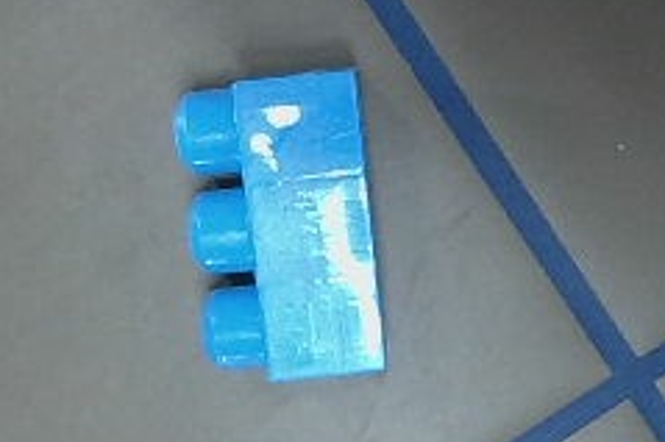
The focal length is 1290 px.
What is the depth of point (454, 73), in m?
0.421
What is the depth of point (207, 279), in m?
0.430
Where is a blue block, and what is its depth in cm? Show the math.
Position in the image: (296, 229)
Endpoints: (263, 78), (296, 377)
Size in pixels = √((296 − 263)² + (377 − 78)²) = 301 px
Real size ≈ 9.3 cm
Depth = focal length × real size ÷ size in pixels = 1290 × 9.3 ÷ 301 = 39.9 cm
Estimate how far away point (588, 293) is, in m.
0.433
